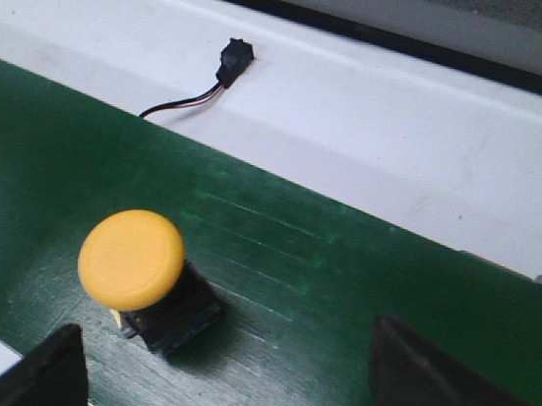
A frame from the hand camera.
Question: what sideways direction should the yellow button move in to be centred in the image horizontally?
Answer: Right.

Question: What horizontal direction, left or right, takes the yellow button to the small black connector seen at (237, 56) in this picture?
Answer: Right.

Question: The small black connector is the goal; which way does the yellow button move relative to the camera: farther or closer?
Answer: Farther.

